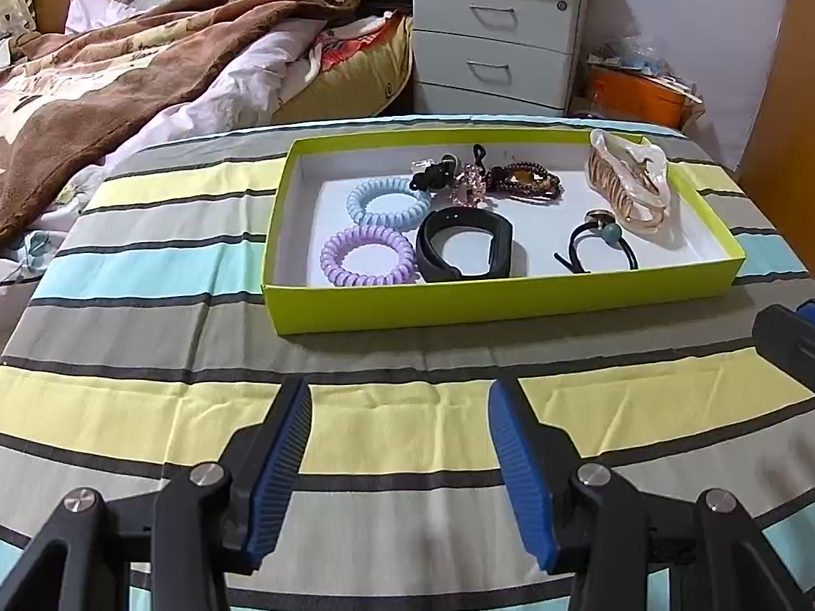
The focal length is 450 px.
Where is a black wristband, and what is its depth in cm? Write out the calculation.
Pixel: (434, 268)
Opposite edges: (416, 244), (511, 244)
Size in the image = 511 - 416 = 95 px
Actual size ≈ 5.2 cm
Depth = focal length · actual size / size in the image = 450 · 5.2 / 95 = 24.6 cm
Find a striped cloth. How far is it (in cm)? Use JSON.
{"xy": [398, 598], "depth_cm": 13.3}
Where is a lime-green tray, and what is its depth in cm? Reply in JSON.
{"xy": [329, 308], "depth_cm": 20.8}
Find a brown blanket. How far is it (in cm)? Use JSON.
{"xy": [45, 117], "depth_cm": 55.7}
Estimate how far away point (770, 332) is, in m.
0.110
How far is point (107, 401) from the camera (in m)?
0.188
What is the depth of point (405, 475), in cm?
17.0
